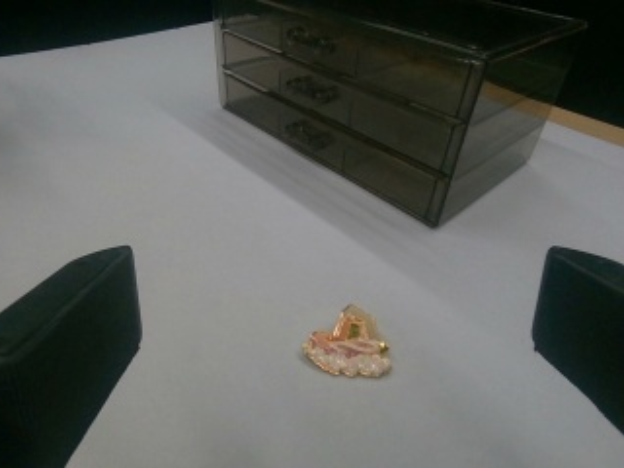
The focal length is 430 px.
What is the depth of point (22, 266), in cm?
22.6
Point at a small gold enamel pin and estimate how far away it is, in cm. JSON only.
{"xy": [346, 351], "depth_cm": 18.5}
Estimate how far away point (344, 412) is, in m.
0.170
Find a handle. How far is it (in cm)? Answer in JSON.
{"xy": [322, 92], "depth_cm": 28.7}
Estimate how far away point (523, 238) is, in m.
0.259
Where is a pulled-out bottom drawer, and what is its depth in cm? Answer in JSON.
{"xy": [383, 172], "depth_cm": 27.5}
